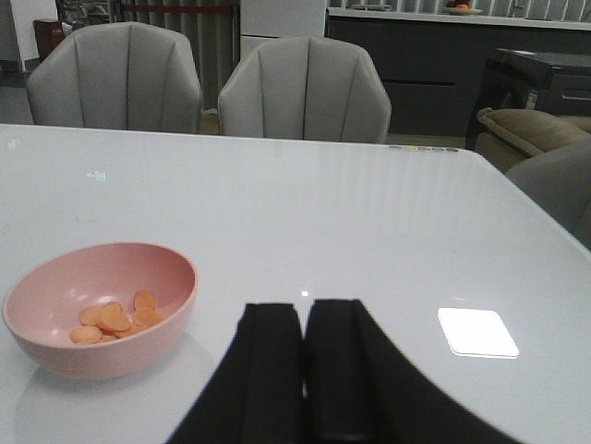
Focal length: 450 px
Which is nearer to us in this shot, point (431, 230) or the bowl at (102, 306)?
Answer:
The bowl at (102, 306)
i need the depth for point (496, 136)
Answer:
155.9 cm
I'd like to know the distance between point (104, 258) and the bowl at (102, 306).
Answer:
3.9 cm
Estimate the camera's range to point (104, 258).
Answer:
38.0 cm
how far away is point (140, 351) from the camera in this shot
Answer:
30.1 cm
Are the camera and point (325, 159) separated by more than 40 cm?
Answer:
Yep
